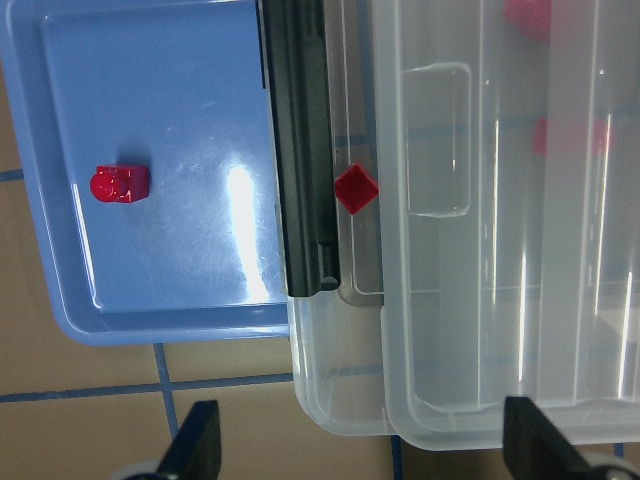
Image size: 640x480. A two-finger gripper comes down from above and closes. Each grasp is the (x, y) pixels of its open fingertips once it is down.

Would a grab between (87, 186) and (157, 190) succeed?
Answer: Yes

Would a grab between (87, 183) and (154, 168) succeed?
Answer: Yes

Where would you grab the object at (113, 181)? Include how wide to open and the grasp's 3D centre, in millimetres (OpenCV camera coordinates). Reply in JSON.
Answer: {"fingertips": [[79, 168], [164, 197]], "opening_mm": 79, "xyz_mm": [-179, -53, 415]}

